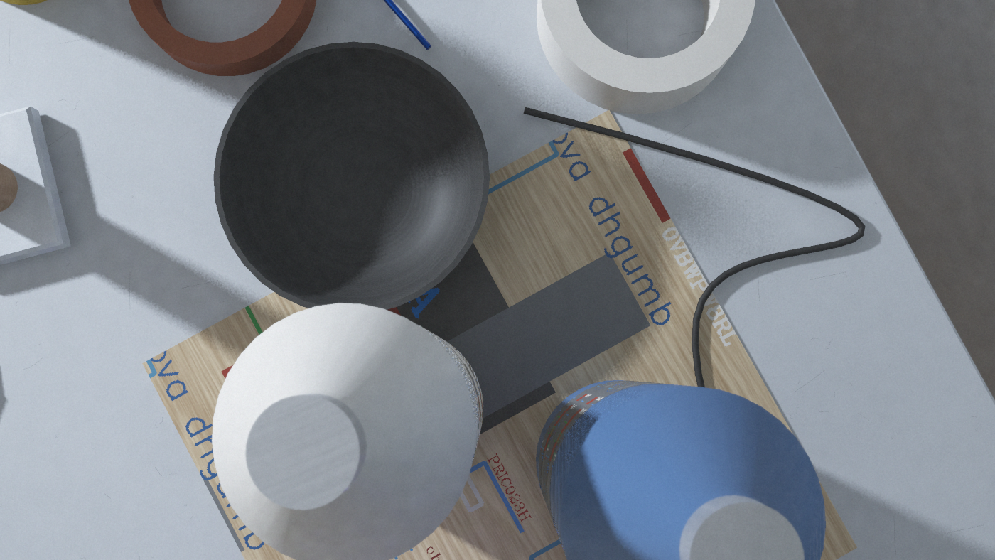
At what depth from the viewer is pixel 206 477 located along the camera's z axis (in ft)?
1.957

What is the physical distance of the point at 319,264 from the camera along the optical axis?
596 millimetres

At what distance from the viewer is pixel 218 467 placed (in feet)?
1.193

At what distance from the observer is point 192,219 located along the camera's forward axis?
60.9cm

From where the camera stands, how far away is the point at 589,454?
362 millimetres

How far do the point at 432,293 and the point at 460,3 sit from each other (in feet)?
0.538

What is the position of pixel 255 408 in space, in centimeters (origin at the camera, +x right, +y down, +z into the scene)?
(-7.2, 3.9, 33.0)

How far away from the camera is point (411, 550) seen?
1.947 feet

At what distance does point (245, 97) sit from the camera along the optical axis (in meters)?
0.567

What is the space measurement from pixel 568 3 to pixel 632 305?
16.5 cm

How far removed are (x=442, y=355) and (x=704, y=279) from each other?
274mm

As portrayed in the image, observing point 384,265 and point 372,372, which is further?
point 384,265

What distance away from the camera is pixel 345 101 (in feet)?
1.974

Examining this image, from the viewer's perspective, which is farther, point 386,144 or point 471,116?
point 386,144

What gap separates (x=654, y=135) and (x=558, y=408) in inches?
6.37

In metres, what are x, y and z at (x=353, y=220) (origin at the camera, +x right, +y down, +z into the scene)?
(-0.079, -0.033, 0.604)
